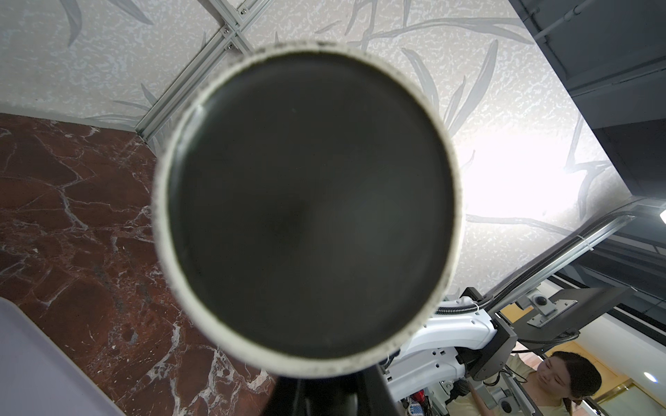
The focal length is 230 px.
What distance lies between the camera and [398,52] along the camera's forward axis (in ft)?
2.046

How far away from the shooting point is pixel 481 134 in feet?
2.097

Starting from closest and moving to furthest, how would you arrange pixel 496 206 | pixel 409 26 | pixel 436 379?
pixel 436 379
pixel 409 26
pixel 496 206

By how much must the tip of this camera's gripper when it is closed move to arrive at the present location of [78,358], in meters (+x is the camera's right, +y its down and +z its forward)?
(-0.304, 0.120, 0.186)

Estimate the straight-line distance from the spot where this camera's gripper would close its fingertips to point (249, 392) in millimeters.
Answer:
455

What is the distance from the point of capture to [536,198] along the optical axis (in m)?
0.655

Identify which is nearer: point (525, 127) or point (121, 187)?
point (121, 187)

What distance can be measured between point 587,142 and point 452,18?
1.547 ft

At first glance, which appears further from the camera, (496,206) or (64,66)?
(496,206)

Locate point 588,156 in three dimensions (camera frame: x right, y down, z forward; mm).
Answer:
(689, -128, 626)

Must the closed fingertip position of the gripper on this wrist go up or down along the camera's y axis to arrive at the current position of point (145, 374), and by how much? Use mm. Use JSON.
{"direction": "down", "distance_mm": 166}

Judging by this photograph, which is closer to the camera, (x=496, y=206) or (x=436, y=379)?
(x=436, y=379)

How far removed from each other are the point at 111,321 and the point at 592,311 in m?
0.910

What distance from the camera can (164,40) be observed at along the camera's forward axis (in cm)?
53.7

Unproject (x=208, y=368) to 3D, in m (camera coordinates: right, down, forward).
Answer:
(-0.210, 0.257, 0.397)

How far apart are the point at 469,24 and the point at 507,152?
32.8cm

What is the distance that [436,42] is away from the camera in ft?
2.011

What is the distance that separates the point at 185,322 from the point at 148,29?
566 millimetres

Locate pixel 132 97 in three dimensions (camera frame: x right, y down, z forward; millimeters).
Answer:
(-504, -260, 590)

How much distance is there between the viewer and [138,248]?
1.411 feet

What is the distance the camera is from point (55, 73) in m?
0.436

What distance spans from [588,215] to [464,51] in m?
0.549

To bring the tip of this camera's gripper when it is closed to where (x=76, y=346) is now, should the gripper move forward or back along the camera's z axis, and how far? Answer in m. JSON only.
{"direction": "forward", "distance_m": 0.191}

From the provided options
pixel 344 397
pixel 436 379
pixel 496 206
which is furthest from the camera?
pixel 496 206

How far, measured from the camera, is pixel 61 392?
0.824 feet

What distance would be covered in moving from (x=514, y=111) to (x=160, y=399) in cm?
92.2

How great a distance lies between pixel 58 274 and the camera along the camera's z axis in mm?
314
